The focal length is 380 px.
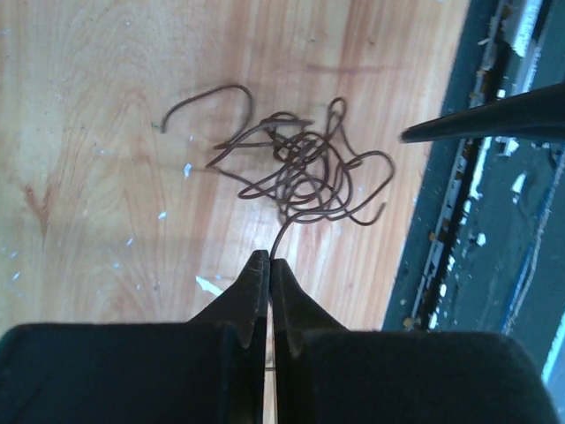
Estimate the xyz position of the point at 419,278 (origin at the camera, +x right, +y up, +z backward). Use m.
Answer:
(0.095, -0.046, -0.266)

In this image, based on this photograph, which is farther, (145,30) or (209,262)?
(209,262)

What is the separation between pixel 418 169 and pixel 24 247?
21.5 centimetres

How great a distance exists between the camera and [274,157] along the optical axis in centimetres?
20.2

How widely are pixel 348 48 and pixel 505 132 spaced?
12.8 cm

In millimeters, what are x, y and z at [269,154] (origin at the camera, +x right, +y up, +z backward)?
(-7, 30, -201)

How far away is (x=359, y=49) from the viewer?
0.662 ft

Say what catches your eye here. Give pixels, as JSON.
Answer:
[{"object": "cables", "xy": [302, 168]}]

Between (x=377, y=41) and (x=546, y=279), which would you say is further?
(x=546, y=279)

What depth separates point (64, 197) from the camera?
6.95 inches

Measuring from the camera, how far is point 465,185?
0.815 ft

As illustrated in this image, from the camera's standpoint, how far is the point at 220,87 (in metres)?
0.19

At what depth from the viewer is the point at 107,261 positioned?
0.19 meters

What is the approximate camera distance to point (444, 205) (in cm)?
25.3

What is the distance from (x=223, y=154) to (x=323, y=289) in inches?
3.96

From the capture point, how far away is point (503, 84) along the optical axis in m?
0.23

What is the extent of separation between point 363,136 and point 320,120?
0.091ft

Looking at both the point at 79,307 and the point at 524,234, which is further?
the point at 524,234
